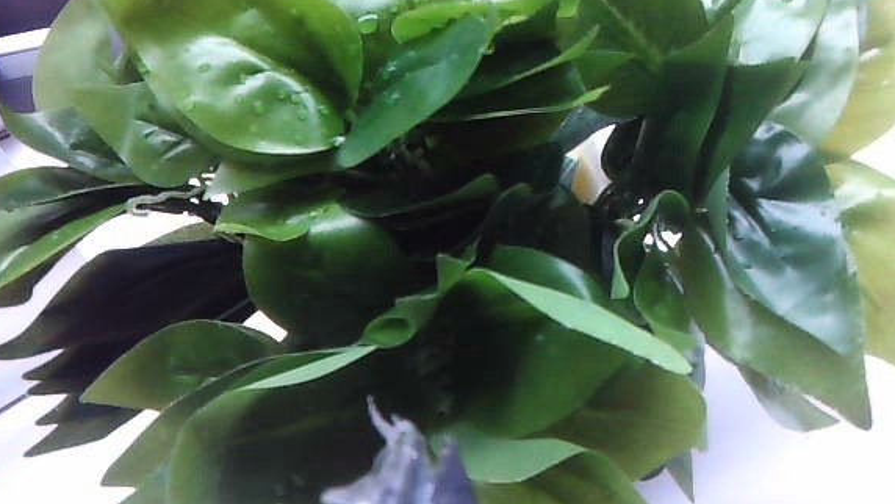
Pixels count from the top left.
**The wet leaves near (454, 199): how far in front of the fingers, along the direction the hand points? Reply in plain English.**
In the gripper's forward direction, the gap from the tips to the wet leaves near (454, 199) measures 0.094 meters.

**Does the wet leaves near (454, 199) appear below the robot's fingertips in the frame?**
No.

